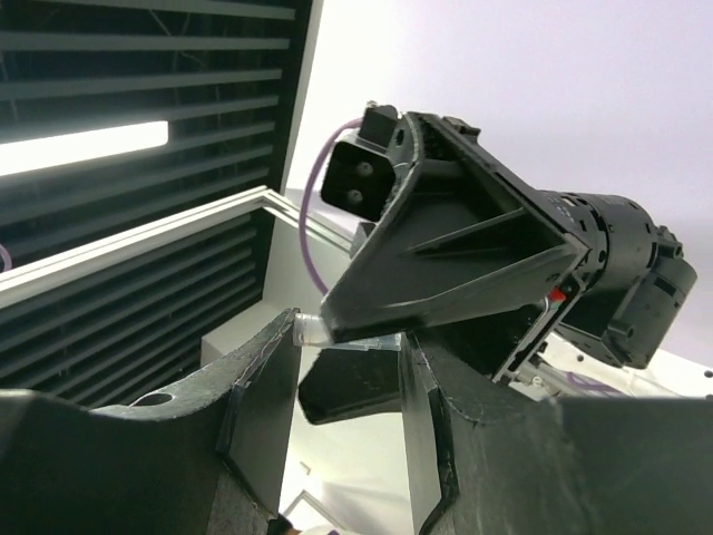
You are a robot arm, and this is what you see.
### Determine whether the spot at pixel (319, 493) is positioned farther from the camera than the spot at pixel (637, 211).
Yes.

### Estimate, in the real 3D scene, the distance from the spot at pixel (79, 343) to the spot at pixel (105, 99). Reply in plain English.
Straight-line distance, the spot at pixel (79, 343) to the spot at pixel (105, 99): 1.61m.

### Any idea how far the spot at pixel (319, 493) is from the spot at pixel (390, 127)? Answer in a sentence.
Going straight from the spot at pixel (319, 493) to the spot at pixel (390, 127) covers 3.09m.

